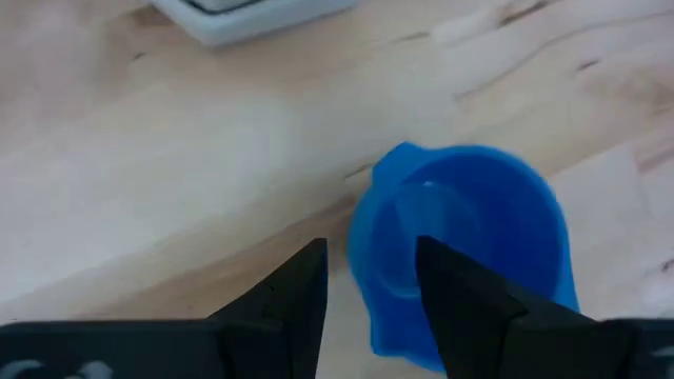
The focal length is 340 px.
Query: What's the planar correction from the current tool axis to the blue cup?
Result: right: 4.1 centimetres / up: 0.6 centimetres
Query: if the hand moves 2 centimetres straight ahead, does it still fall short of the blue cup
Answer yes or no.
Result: yes
